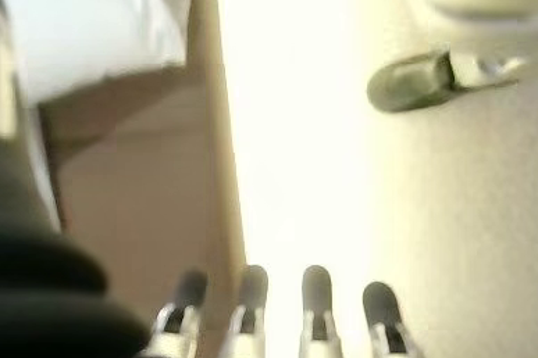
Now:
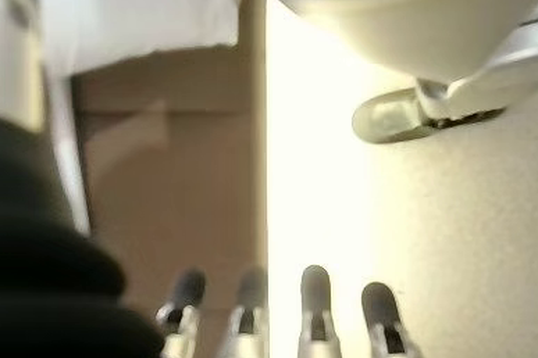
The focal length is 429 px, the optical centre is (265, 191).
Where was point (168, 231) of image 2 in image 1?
[141, 248]
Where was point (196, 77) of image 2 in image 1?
[155, 97]
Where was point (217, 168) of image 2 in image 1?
[183, 183]
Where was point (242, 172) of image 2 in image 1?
[208, 185]
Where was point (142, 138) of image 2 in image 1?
[108, 160]
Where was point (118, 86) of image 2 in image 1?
[81, 113]
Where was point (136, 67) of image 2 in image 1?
[97, 93]
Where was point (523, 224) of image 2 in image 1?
[495, 212]
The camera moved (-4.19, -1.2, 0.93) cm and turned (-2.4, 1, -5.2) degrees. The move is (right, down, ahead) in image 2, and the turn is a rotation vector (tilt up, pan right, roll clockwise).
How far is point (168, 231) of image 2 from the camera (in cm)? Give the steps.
Same point in image 1: (141, 248)
Lens distortion: small
Corrected for the turn = (141, 248) rotated by (2.4, -1, 5.2) degrees = (130, 218)
Shift in x = 130 - 168 = -38 px
Pixels from centre = 130 - 265 = -135 px
Depth = (focal length * move right - pixels from centre * move ahead) / shift = (429 * (-4.19) - (-135) * 0.93) / (-38) = (-1797.51 - (-125.55)) / (-38) = -1671.96 / (-38) = 44.0 cm
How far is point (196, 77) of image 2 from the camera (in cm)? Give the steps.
Same point in image 1: (155, 97)
Lens distortion: small
Corrected for the turn = (155, 97) rotated by (2.4, -1, 5.2) degrees = (156, 67)
Shift in x = 156 - 196 = -40 px
Pixels from centre = 156 - 265 = -109 px
Depth = (focal length * move right - pixels from centre * move ahead) / shift = (429 * (-4.19) - (-109) * 0.93) / (-40) = (-1797.51 - (-101.37)) / (-40) = -1696.14 / (-40) = 42.4 cm
